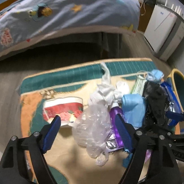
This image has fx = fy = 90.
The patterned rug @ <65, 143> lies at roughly 0.17 meters from the camera.
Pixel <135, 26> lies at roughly 0.26 meters from the camera.
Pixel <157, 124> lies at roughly 0.13 meters from the camera.
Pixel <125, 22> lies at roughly 0.25 meters from the camera.
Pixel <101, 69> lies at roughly 0.25 meters from the camera.
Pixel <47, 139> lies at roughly 0.06 meters from the camera.
